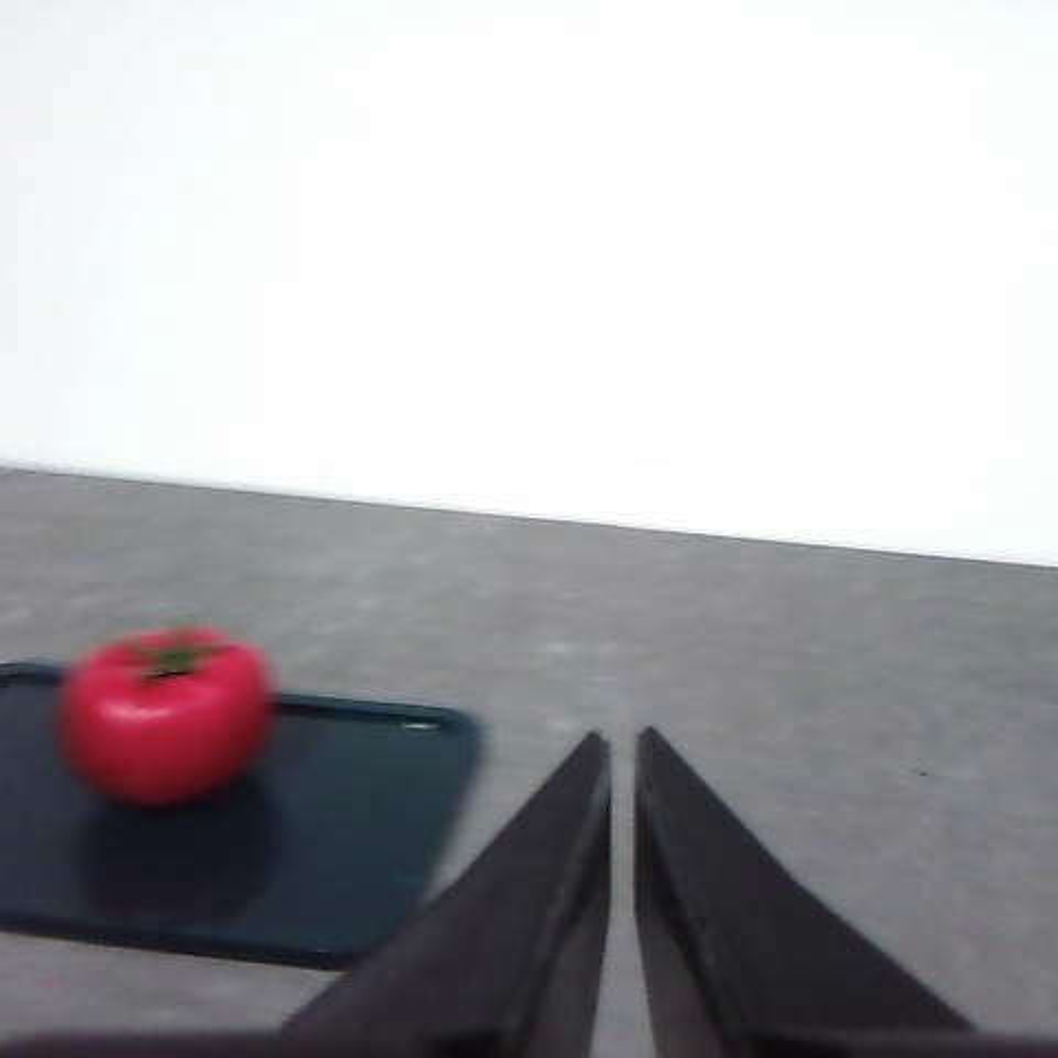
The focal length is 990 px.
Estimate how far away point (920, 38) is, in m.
0.630
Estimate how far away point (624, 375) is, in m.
0.727
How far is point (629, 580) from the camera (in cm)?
68.7
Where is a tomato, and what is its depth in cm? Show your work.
Location: (166, 710)
Endpoints: (146, 634), (187, 796)
Apparent span = sqrt((187 - 146)^2 + (796 - 634)^2) = 167 px
Actual span ≈ 7.3 cm
Depth = focal length * actual span / apparent span = 990 * 7.3 / 167 = 43.3 cm
